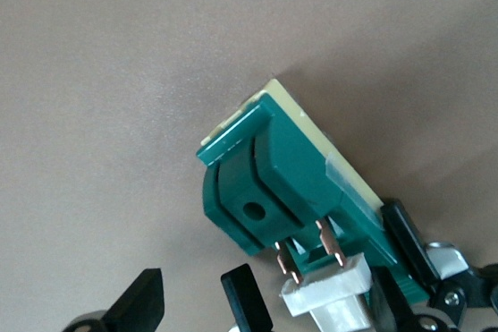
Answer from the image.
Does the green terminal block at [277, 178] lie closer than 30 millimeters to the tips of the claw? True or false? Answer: False
